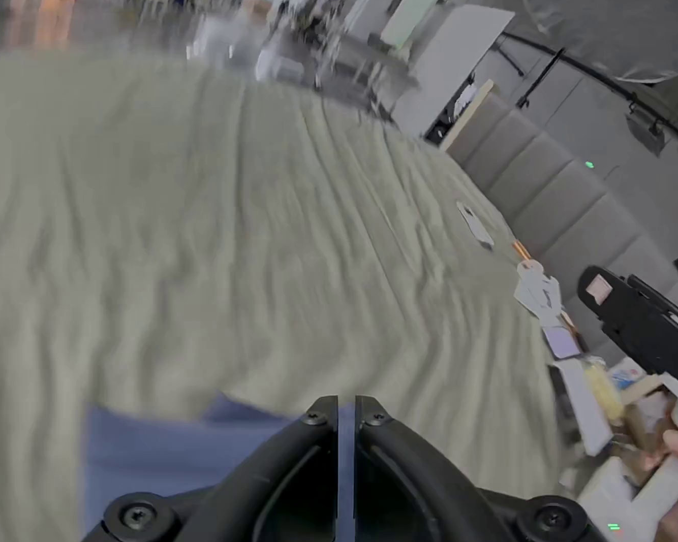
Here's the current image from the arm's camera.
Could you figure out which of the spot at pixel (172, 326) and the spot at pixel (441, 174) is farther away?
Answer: Probably the spot at pixel (441, 174).
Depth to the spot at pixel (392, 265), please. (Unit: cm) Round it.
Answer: Roughly 42 cm from the viewpoint.
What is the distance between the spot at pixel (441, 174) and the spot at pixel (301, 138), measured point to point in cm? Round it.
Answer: I get 54 cm.
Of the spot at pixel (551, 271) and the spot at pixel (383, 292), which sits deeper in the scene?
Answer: My answer is the spot at pixel (551, 271).
